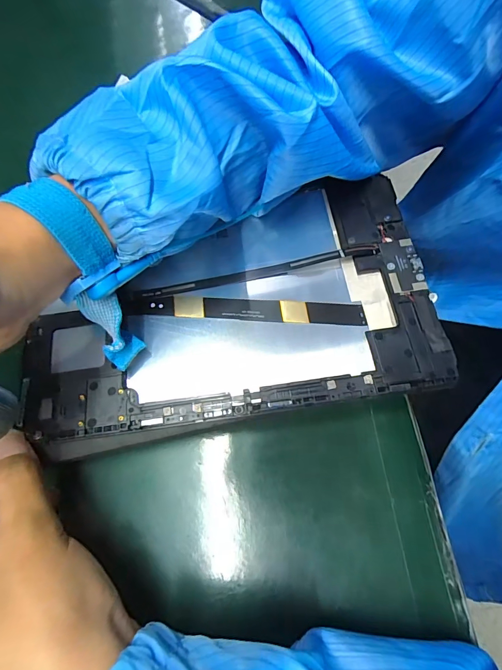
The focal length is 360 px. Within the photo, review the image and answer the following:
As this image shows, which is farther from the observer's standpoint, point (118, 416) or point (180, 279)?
point (180, 279)

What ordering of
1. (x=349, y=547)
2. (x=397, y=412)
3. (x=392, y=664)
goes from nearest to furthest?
(x=392, y=664)
(x=349, y=547)
(x=397, y=412)

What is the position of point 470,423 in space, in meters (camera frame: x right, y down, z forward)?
(0.160, 0.065, 0.262)

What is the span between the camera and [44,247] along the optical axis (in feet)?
0.46

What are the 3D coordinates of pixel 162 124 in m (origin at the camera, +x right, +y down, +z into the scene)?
(-0.043, -0.102, 0.173)

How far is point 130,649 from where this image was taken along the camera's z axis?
12.1cm

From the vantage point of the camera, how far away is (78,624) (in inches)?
4.88

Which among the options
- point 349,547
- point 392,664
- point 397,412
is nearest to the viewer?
point 392,664

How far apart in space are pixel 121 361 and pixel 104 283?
0.05m

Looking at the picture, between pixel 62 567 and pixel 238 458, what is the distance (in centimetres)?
9.8

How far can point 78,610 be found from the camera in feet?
0.42

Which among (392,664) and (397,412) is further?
(397,412)

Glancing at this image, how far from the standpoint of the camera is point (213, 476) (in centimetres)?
20.6

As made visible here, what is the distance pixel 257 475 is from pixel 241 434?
2.4 cm

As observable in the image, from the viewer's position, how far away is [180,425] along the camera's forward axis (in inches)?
7.59

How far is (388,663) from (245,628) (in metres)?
0.07

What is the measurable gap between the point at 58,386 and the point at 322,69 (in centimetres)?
22.5

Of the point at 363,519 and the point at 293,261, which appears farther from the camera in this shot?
the point at 293,261

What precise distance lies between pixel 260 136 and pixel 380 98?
8.3 cm

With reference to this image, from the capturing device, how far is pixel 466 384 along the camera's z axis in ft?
1.04

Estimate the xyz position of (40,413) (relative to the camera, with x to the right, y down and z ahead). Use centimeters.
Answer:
(-11.5, 4.3, 19.6)

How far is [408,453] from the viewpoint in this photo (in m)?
0.21

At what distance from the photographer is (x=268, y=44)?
183 millimetres
